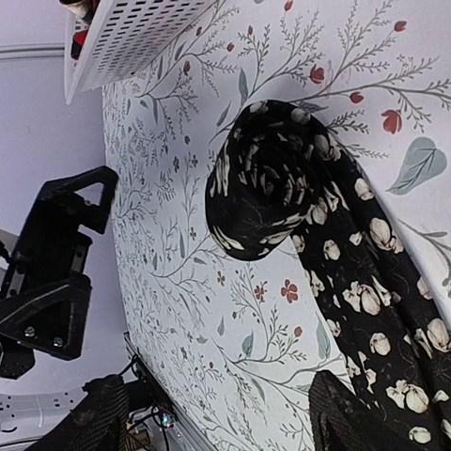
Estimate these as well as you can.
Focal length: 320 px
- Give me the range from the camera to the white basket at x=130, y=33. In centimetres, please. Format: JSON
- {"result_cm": 23.5}
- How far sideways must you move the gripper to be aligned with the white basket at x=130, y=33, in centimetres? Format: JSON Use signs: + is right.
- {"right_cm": -7.2}
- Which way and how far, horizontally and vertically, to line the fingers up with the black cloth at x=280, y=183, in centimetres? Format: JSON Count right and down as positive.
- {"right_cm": 3.5, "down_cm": -3.4}
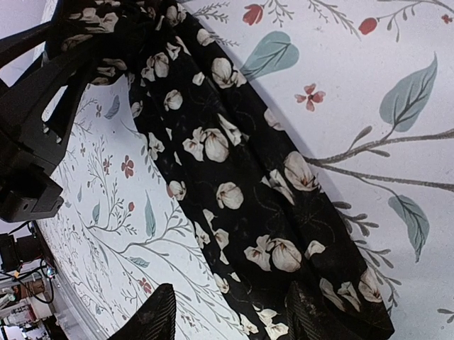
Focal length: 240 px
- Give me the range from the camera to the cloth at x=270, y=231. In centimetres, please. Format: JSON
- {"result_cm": 9.7}
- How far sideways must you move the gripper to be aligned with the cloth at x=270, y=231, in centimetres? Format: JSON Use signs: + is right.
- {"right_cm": 1.6}
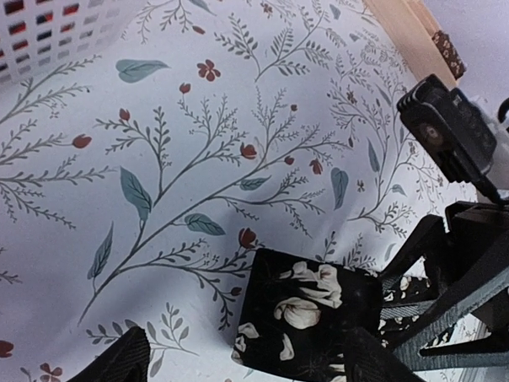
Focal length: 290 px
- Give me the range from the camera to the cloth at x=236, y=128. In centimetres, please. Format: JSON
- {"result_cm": 17.5}
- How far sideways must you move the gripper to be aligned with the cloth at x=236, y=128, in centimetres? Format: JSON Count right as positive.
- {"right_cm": -0.7}
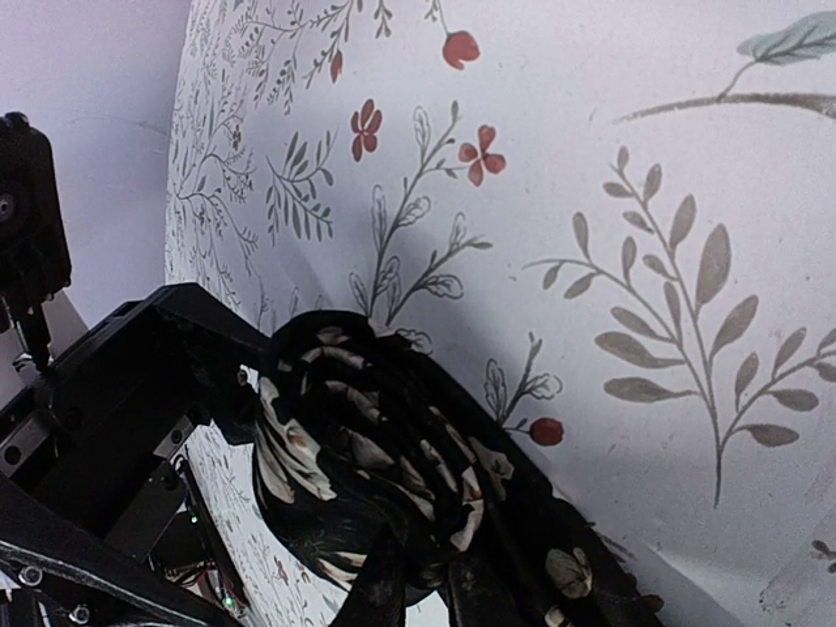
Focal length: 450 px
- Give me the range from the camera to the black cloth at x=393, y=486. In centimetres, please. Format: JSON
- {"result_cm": 7.9}
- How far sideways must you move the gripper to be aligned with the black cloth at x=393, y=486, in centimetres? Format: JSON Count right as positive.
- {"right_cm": -0.6}
